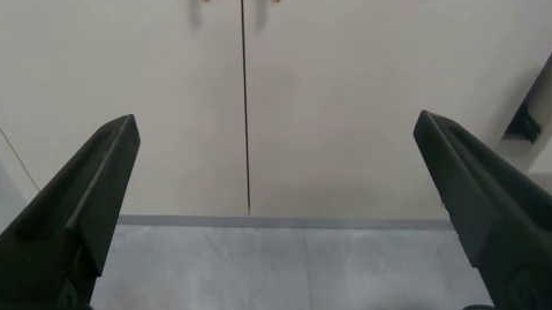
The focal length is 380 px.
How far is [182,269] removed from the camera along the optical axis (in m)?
0.78

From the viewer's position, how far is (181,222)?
82.3 cm

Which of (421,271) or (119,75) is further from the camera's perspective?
(421,271)

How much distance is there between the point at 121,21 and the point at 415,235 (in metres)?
0.72

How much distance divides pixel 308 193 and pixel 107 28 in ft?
1.49

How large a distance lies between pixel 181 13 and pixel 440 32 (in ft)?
1.10

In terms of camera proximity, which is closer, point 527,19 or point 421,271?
point 527,19

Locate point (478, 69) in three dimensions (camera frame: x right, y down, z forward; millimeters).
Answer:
(275, -117, 524)

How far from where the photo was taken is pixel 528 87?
1.791ft

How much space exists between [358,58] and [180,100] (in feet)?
0.90

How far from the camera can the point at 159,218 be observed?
0.81m

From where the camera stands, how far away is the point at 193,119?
60.5 cm

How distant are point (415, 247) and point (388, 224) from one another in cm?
8.8

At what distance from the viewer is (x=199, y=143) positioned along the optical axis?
2.114ft

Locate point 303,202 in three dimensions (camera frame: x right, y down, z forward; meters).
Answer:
(0.054, 0.094, 0.764)

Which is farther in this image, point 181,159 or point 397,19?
point 181,159

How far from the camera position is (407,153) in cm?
64.2

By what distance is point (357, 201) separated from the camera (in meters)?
0.75

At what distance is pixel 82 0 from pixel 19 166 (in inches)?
15.38

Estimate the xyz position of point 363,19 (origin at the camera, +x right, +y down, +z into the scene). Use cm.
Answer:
(11.1, -17.3, 48.0)

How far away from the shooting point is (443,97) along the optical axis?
22.03 inches
